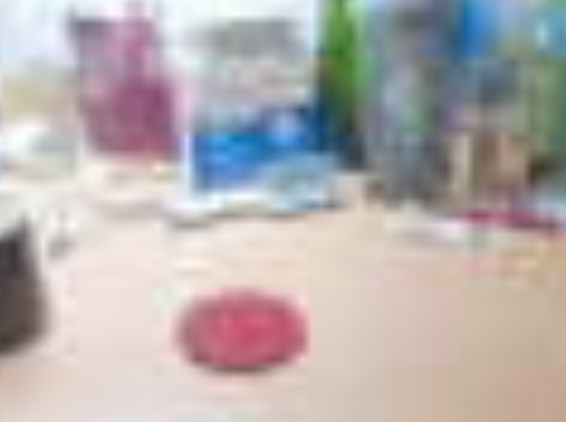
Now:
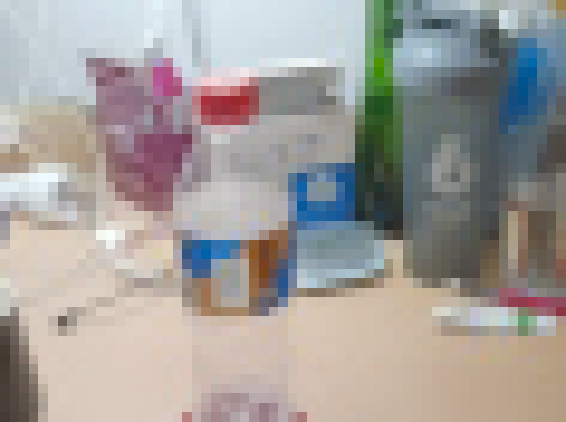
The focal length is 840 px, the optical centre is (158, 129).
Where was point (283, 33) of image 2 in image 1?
out of view
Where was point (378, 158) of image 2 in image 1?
[335, 101]
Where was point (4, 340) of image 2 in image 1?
[17, 245]
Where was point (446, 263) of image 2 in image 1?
[401, 187]
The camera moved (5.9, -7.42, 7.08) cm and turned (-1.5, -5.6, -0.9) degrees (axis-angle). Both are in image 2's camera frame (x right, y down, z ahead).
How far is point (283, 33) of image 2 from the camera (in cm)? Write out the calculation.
Match in image 1: out of view, so can't triangulate
Depth ≈ 93.5 cm
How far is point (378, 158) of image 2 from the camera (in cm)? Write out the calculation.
Match in image 1: (335, 101)
Lens distortion: small
With the camera's turn undone = (335, 101) rotated by (1.5, 5.6, 0.9) degrees = (424, 81)
Shift in y = 81 - 158 = -77 px
Pixels from centre = 81 - 129 = -48 px
Depth = (focal length · move down - pixels from centre · move ahead) / shift = (840 · (-7.42) - (-48) · 7.08) / (-77) = (-6232.8 - (-339.84)) / (-77) = -5892.96 / (-77) = 76.5 cm
